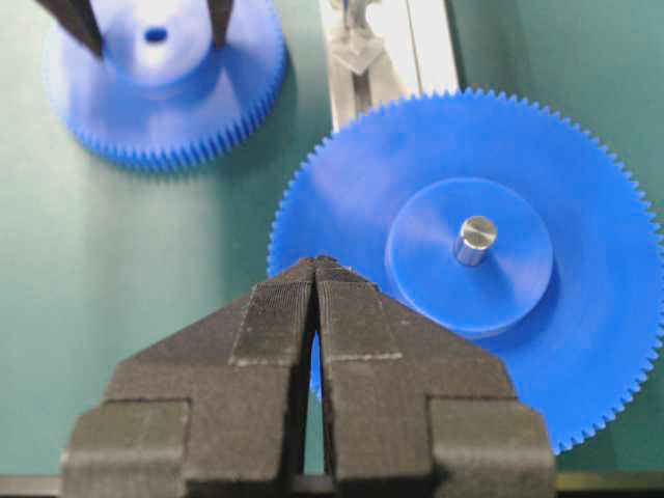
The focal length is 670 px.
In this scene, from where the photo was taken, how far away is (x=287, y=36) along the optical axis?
1.183 ft

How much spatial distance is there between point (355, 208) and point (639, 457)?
158 millimetres

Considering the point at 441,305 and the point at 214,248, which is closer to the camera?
the point at 441,305

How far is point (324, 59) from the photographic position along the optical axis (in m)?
0.354

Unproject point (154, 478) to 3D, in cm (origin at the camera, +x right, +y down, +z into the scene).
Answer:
(-1.7, 2.2, 6.8)

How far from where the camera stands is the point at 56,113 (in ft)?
1.151

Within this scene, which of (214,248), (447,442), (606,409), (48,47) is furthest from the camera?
(48,47)

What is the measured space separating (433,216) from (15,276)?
202 mm

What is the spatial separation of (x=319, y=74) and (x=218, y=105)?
2.30 inches

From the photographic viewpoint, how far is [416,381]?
7.9cm

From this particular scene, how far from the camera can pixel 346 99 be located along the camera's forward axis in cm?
31.6

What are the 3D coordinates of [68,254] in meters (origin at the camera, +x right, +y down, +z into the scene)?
(-0.124, -0.002, 0.324)

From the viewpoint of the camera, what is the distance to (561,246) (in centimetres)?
25.9

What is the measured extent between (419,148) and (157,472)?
8.83 inches

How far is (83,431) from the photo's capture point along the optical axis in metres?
0.072

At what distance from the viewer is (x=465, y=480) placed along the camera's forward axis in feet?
0.220

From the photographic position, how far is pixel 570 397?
0.240 meters

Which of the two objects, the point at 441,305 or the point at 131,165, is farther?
the point at 131,165

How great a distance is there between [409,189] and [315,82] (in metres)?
0.110

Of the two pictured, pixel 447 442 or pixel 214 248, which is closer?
pixel 447 442

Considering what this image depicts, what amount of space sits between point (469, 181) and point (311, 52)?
14.1cm

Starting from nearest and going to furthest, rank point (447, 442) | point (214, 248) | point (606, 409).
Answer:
point (447, 442) < point (606, 409) < point (214, 248)

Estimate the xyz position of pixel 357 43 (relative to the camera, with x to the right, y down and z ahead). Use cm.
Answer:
(1.4, -10.5, 33.0)
